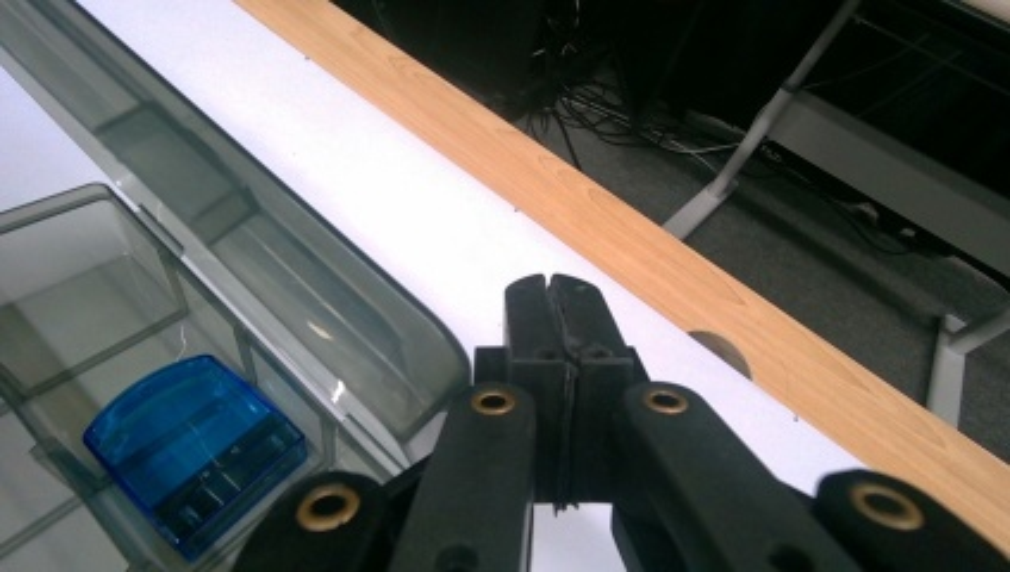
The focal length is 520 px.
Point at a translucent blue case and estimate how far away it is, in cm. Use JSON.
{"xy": [194, 451], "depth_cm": 17.8}
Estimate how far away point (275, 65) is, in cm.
36.6
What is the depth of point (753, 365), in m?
0.324
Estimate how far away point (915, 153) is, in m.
1.284
